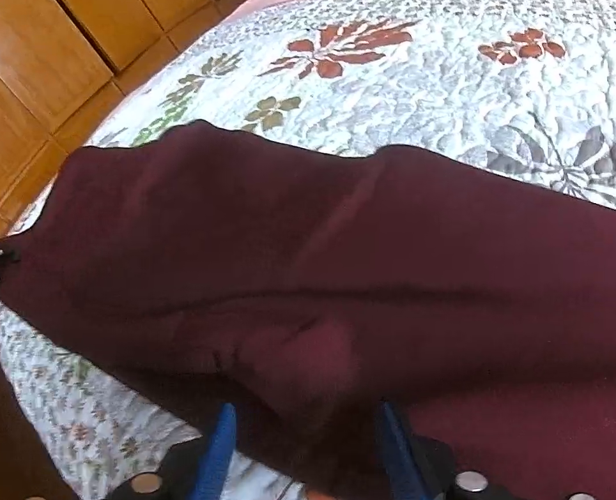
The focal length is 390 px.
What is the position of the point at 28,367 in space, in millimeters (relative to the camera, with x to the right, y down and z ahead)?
(-246, 93, 268)

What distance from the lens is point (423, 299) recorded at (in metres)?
0.15

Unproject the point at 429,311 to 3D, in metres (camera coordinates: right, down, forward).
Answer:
(0.047, 0.023, 0.146)

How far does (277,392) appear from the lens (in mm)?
155

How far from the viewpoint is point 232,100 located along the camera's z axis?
0.39 m

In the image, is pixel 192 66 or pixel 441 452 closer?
pixel 441 452

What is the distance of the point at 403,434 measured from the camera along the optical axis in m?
0.09

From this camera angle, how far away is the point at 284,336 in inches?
6.53

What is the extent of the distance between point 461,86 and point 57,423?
37.9cm

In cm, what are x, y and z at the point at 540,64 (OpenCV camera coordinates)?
(18.3, -15.6, 24.9)

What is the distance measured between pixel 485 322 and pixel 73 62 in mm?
1815

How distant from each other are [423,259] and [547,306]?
0.06 m

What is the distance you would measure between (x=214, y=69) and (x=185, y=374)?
1.459ft

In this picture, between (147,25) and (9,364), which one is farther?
(147,25)

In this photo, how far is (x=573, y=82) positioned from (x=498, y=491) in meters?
0.29

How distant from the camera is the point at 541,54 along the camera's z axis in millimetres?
257

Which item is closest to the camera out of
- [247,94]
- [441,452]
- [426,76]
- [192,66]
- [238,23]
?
[441,452]

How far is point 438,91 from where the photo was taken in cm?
26.6

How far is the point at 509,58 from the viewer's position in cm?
26.6

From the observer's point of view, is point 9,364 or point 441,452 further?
point 9,364

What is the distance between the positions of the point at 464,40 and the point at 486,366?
1.024 feet

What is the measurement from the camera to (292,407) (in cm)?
15.0

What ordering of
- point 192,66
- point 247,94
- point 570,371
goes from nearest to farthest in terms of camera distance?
point 570,371
point 247,94
point 192,66
